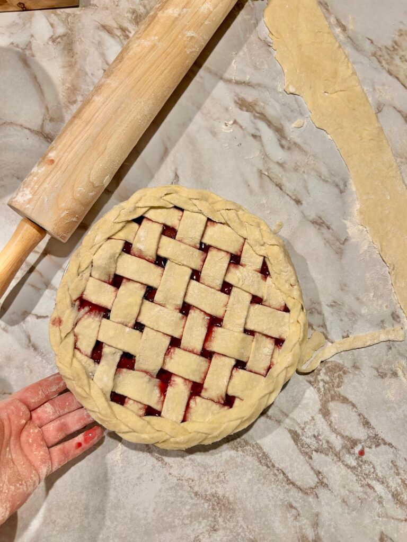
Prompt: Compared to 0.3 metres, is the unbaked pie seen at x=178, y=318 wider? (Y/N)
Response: N.

